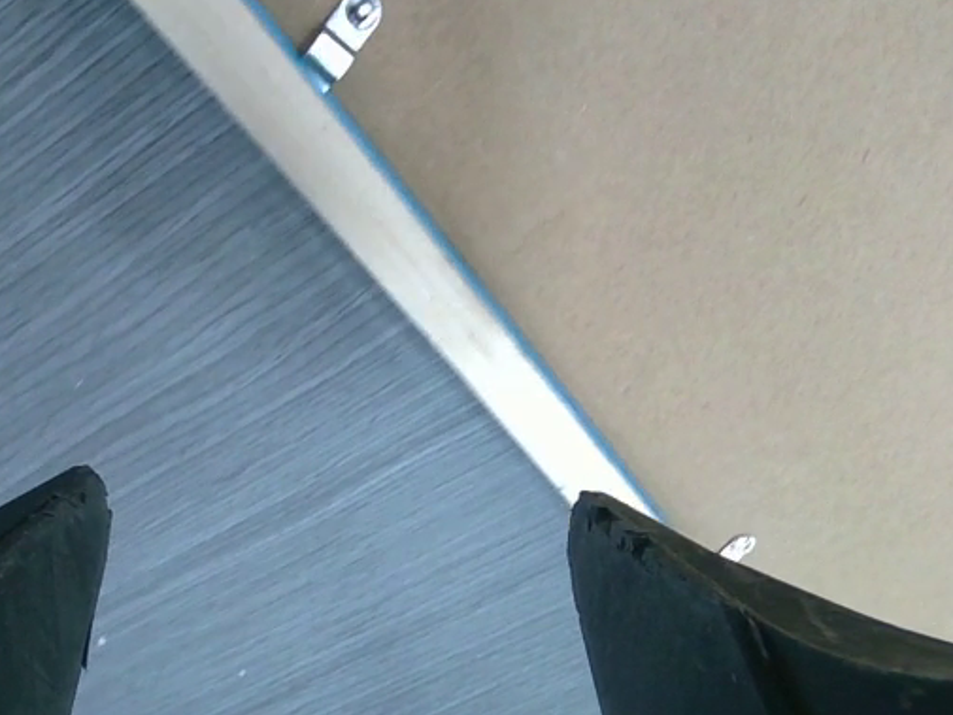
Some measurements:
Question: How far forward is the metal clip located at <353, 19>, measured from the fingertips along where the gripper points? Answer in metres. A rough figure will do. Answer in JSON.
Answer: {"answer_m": 0.07}

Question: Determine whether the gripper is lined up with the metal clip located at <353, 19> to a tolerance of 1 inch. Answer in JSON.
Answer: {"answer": false}

